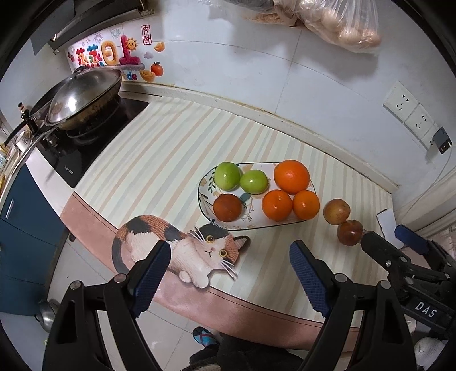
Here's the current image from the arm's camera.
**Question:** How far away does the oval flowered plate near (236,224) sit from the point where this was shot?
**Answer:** The depth is 35.7 cm.

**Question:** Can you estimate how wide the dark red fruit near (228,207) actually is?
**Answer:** My estimate is 6.1 cm.

